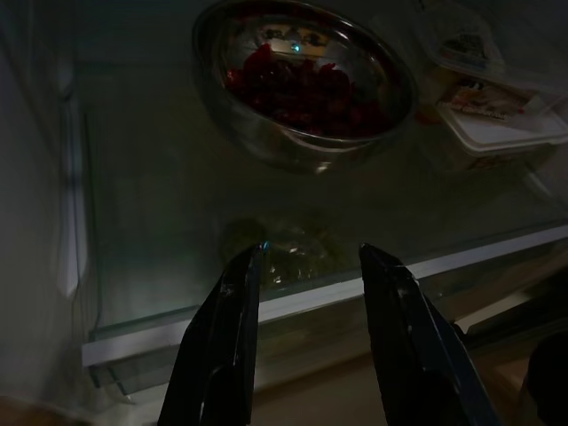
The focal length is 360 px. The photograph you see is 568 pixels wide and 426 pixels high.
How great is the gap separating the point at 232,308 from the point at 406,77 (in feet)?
0.878

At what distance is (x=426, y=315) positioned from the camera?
7.7cm

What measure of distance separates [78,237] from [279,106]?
0.540ft

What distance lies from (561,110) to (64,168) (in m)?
0.471

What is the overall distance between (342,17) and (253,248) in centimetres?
27.5

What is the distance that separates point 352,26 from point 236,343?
30.7 cm

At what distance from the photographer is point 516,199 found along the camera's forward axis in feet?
1.314

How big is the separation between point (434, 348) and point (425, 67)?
0.290m

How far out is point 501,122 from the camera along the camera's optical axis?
1.110 ft

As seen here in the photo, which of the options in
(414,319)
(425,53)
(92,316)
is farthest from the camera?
(425,53)

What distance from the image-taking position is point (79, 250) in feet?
0.728

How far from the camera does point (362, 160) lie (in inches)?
9.64

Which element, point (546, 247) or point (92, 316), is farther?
point (546, 247)

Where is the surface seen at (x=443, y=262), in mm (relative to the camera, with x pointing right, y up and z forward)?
(137, -42, 305)

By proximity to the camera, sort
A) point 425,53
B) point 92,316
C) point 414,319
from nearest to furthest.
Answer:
point 414,319
point 92,316
point 425,53

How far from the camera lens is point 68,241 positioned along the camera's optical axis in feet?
0.701

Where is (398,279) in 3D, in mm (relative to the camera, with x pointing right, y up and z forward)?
(27, -16, 86)

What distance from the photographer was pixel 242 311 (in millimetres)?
79

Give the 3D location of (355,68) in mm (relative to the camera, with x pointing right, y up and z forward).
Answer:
(61, 127, 306)

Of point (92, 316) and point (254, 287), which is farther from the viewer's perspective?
point (92, 316)

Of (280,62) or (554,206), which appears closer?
(280,62)

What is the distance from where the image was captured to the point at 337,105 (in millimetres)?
278

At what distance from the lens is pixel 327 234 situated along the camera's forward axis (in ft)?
1.180
